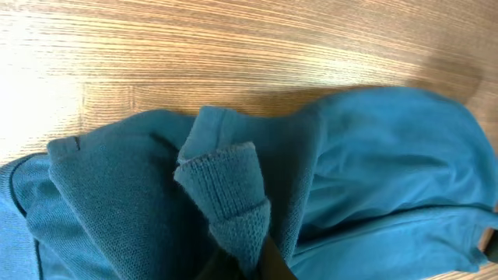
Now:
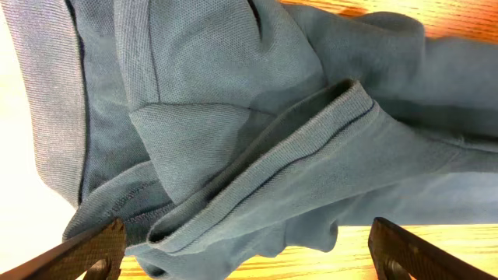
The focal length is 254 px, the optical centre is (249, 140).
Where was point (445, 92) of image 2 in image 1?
[333, 198]
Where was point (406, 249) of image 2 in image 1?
on the gripper
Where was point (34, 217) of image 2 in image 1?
out of view
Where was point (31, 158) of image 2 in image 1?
out of view
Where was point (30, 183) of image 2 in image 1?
out of view
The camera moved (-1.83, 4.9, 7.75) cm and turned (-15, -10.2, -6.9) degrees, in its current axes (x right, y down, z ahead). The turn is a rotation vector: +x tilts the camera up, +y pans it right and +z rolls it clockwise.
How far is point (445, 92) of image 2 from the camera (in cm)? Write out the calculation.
Match in image 1: (333, 198)
Lens distortion: small
Corrected for the turn = (333, 198) rotated by (15, 10.2, 6.9) degrees = (379, 145)
Disparity in x = 379 − 445 = -66 px
Pixels from centre = 379 − 249 = 130 px
Depth = (focal length × move right − pixels from centre × move ahead) ÷ disparity = (254 × (-1.83) − 130 × 7.75) ÷ (-66) = (-464.82 − 1007.5) ÷ (-66) = -1472.32 ÷ (-66) = 22.3 cm
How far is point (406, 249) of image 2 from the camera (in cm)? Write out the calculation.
Match in image 1: it moves with the camera, so can't triangulate
Depth ≈ 7.3 cm
